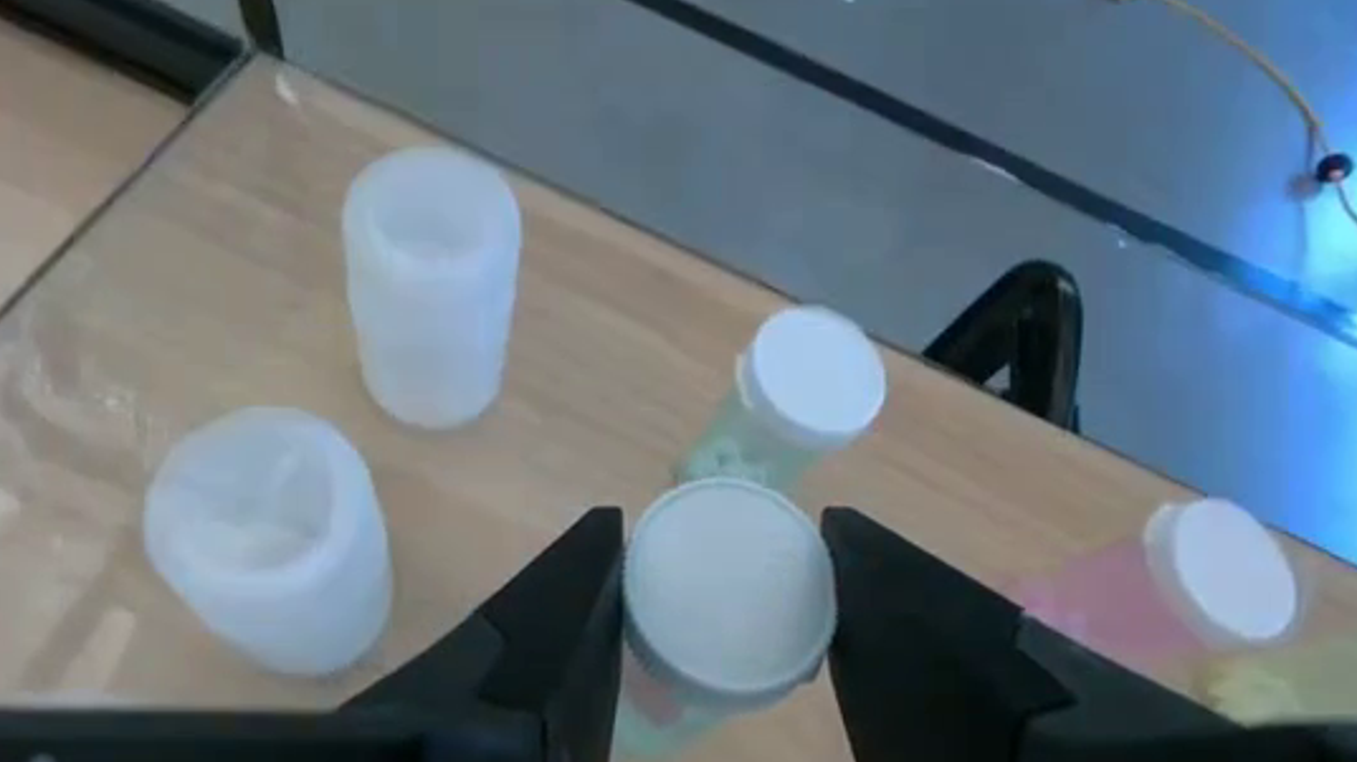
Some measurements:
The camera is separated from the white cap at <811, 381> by 14.7 centimeters.
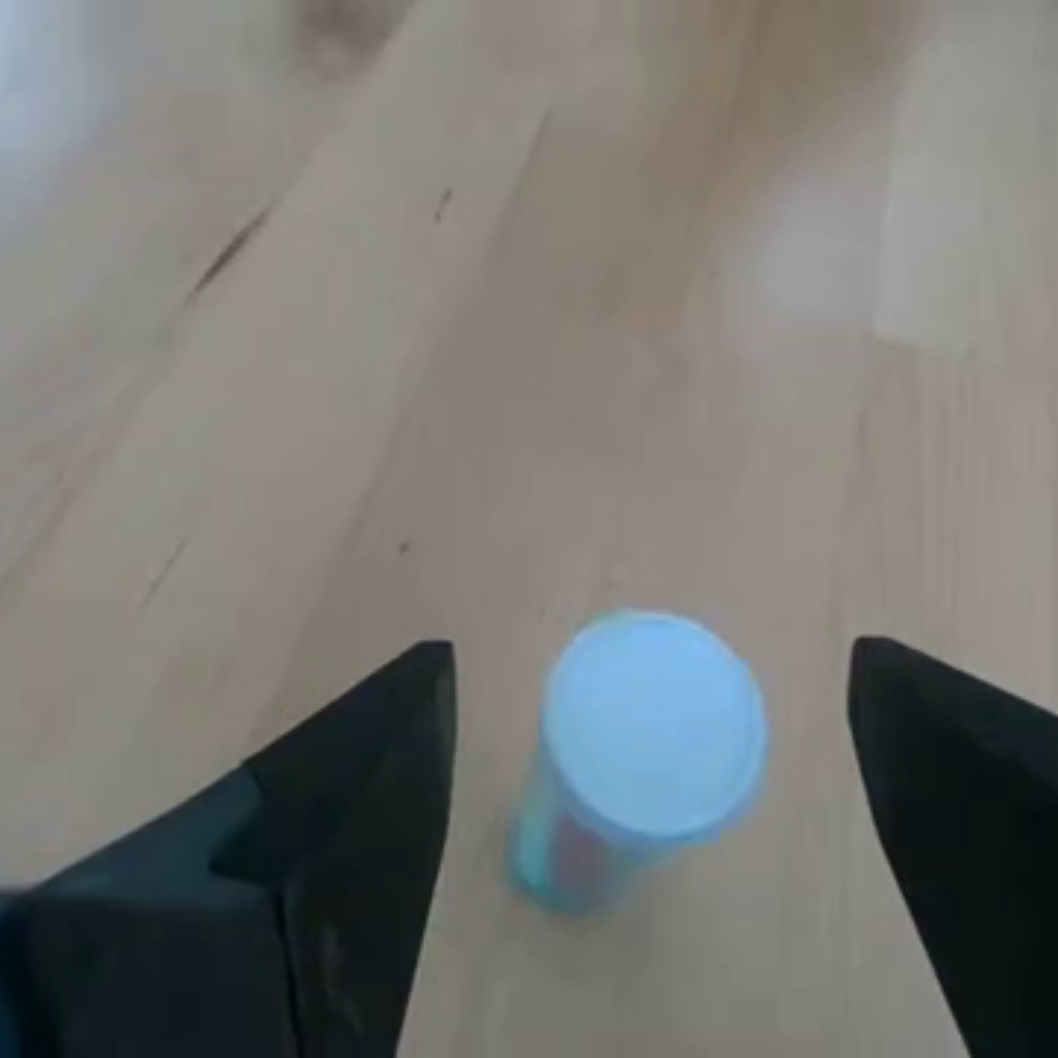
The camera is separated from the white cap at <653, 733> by 10.8 centimeters.
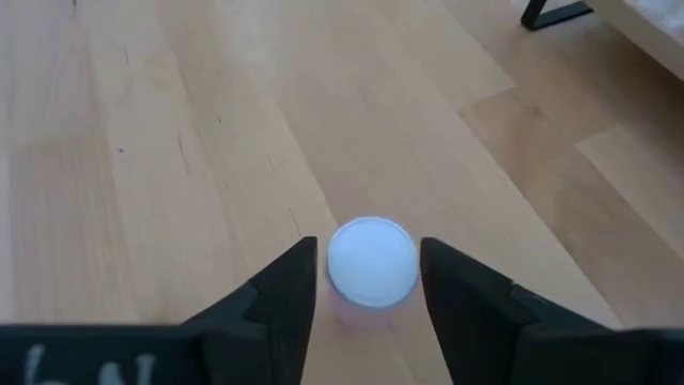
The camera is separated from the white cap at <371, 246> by 10.1 centimeters.
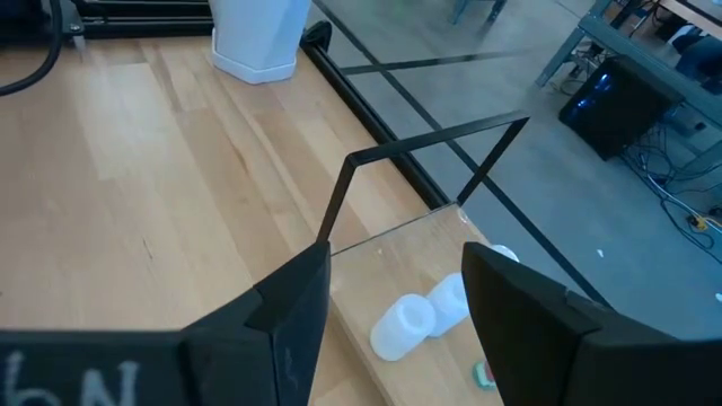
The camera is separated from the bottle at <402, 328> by 25.9 centimeters.
